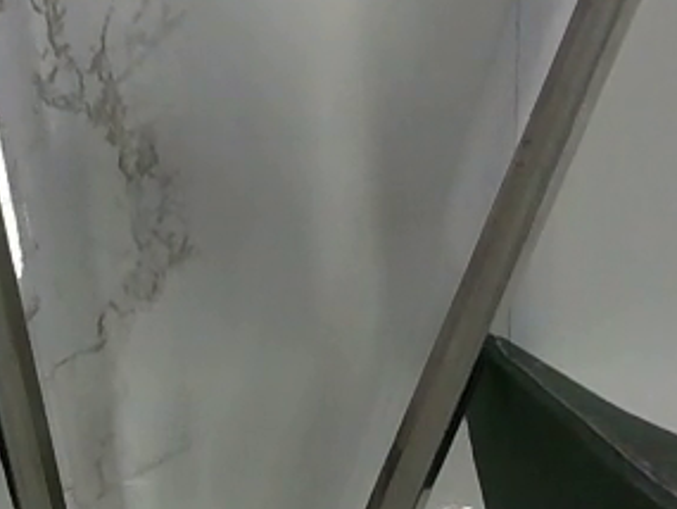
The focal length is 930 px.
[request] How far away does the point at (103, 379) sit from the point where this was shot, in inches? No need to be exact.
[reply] 6 inches
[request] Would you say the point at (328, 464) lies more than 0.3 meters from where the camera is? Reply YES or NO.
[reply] NO
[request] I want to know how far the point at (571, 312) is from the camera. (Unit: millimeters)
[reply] 156 millimeters
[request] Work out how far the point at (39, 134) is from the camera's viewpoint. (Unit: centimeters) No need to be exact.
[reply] 14 centimeters
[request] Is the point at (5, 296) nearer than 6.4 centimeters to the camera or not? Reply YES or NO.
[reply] NO
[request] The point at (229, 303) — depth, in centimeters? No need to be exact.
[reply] 15 centimeters
